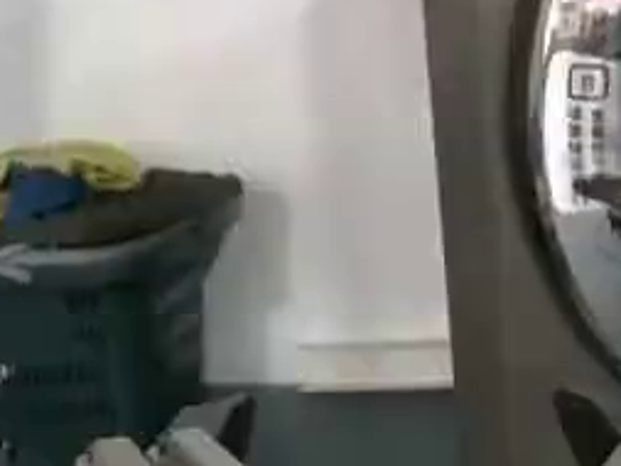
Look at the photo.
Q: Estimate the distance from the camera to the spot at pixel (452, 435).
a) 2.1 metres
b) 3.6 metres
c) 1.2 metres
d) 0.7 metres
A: c
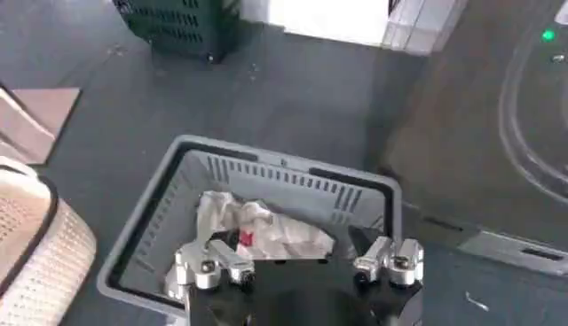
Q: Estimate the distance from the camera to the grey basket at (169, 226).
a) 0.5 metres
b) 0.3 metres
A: a
